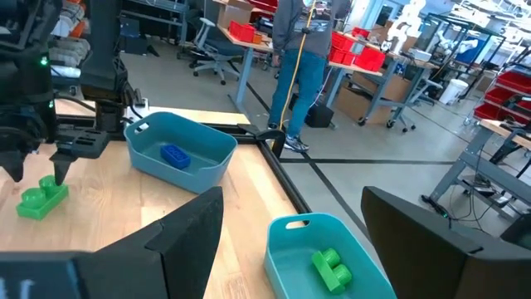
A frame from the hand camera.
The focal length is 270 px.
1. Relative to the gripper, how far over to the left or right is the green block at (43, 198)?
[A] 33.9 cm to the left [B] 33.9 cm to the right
[A] 33.9 cm to the left
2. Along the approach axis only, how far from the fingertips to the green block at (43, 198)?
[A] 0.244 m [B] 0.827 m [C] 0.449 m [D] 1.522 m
[A] 0.244 m
